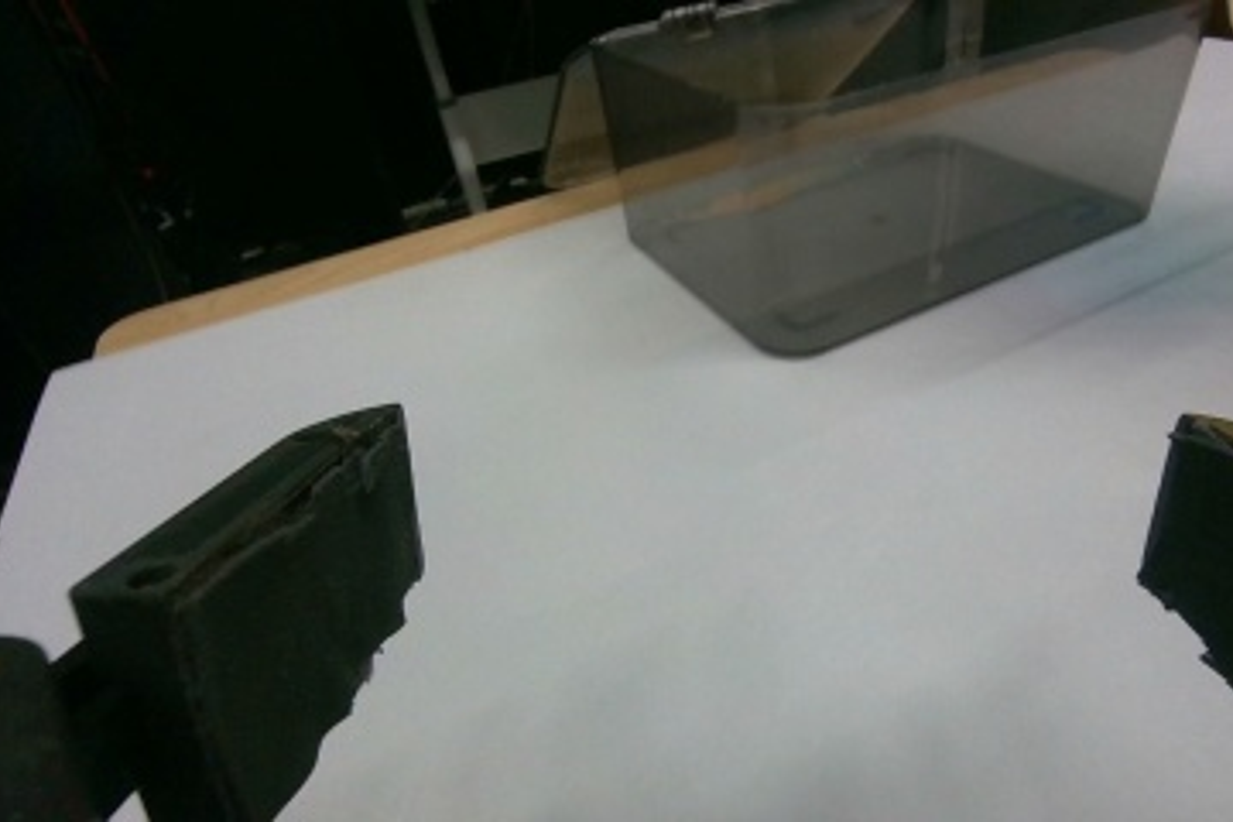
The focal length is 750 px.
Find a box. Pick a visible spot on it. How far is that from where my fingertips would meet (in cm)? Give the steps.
Where the fingertips would meet: at (775, 461), depth ~ 11.4 cm
Box: at (875, 148), depth ~ 25.8 cm
Forward = object depth - fingertip depth = 25.8 - 11.4 = 14.4 cm
Right of the fingertips ~ 4.7 cm
Down from the fingertips ~ -9.9 cm
Distance = sqrt(forward**2 + right**2 + down**2) = sqrt(14.4**2 + 4.7**2 + (-9.9)**2) = 18.1 cm
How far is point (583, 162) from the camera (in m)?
0.46
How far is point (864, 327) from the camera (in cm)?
30.3
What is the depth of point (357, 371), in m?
0.32
